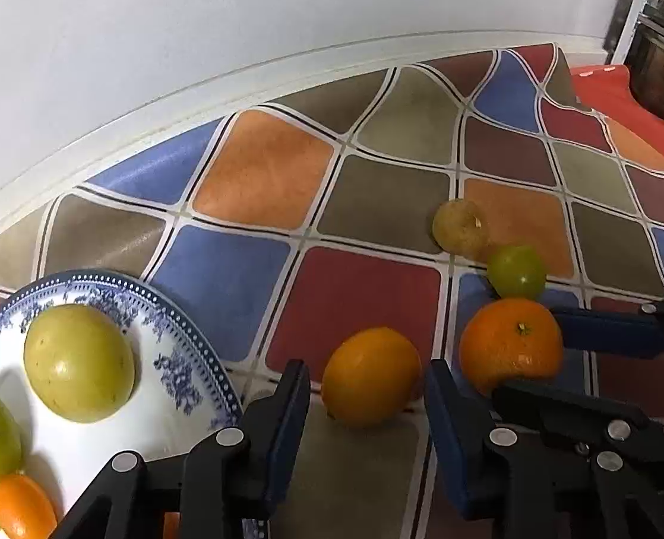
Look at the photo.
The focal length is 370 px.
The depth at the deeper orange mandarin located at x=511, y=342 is 4.5 inches.
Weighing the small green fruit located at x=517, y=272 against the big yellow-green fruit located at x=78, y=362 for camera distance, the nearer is the big yellow-green fruit.
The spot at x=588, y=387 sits 5.2 inches from the camera.
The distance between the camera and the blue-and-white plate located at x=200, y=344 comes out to 5.5 inches.
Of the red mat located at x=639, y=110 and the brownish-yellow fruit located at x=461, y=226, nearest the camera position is the brownish-yellow fruit.
